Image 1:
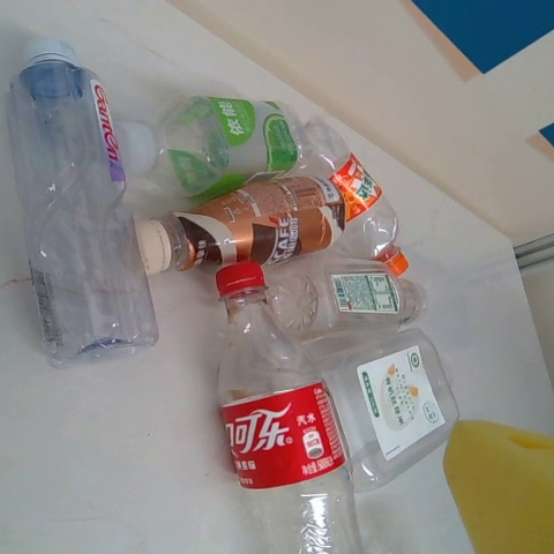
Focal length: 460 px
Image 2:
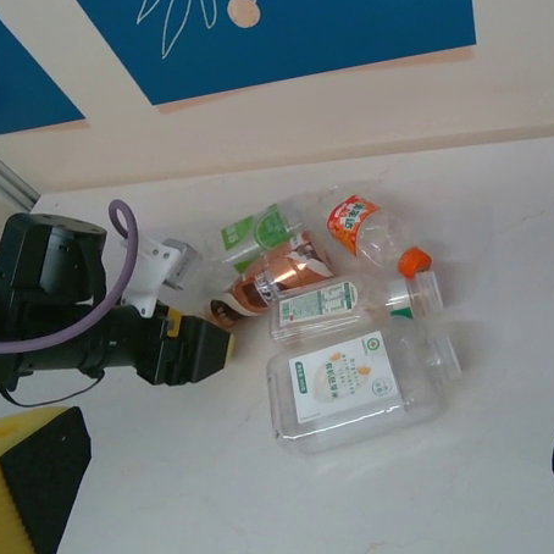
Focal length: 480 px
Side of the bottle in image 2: right.
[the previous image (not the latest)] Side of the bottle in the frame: left.
